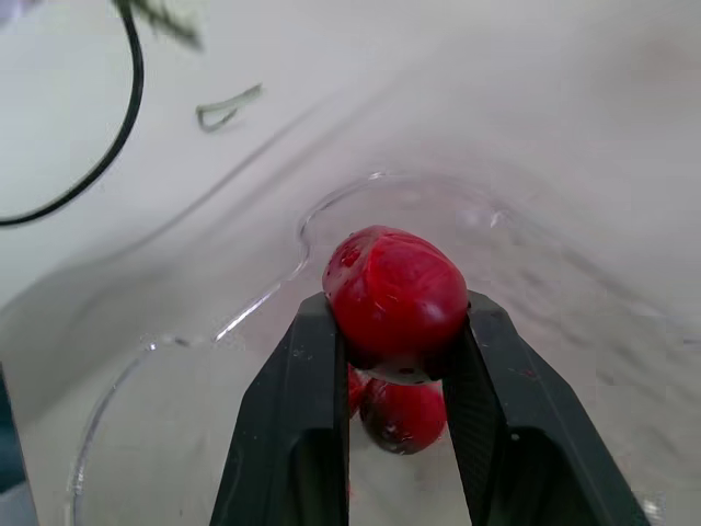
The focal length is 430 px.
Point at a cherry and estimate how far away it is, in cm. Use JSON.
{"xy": [395, 290], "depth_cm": 7.3}
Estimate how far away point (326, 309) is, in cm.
8.0
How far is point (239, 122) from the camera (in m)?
0.290
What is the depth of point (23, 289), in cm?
27.2
